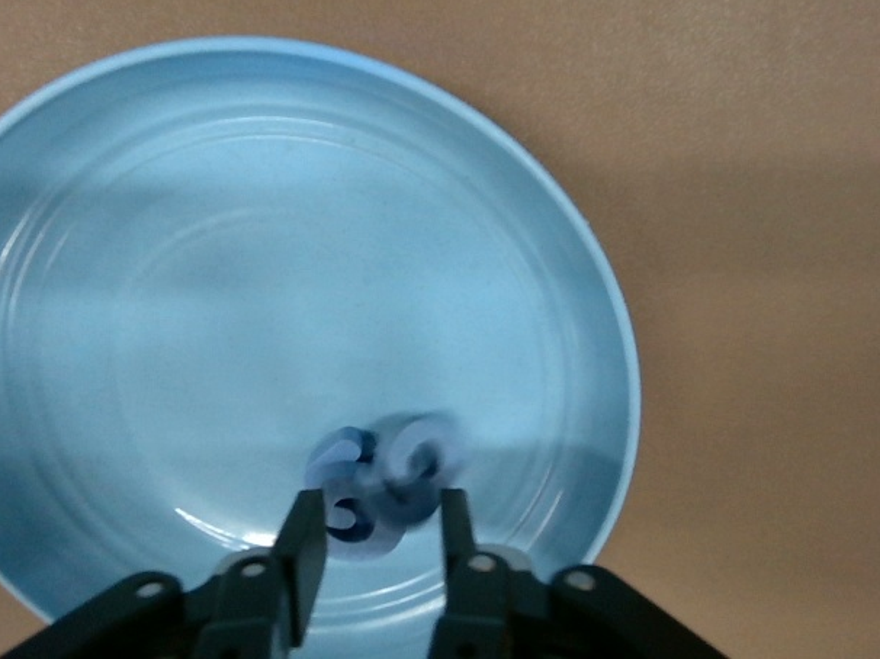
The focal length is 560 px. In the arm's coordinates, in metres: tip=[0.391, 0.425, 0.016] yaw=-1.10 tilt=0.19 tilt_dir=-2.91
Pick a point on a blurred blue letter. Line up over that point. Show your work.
Blurred blue letter: pixel (386, 478)
Where the gripper would land: (381, 517)
Error right in the picture ≈ 0.001 m
Error up in the picture ≈ 0.008 m
Picture right, in the arm's axes = (cos(yaw), sin(yaw)) = (cos(-1.10), sin(-1.10)) = (0.454, -0.891)
Picture up, in the arm's axes = (-sin(yaw), cos(yaw)) = (0.891, 0.454)
Move = error right * picture right + error up * picture up = 0.001 * (0.454, -0.891) + 0.008 * (0.891, 0.454) = (0.008, 0.003) m
Target = tip + move = (0.391, 0.425) + (0.008, 0.003) = (0.399, 0.428) m
Length of the move = sqrt(0.008^2 + 0.003^2) = 0.009 m
Lined up before moving (within 0.02 m)? 0.009 < 0.02, so yes
